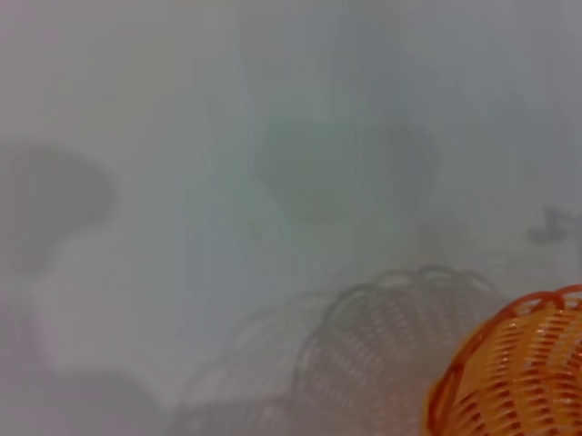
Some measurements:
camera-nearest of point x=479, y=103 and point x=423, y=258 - Point x=423, y=258
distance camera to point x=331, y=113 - 11.3 inches
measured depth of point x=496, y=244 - 12.7 inches
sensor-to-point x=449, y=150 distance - 12.8 inches
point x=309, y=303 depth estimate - 9.8 inches
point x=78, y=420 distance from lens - 7.5 inches
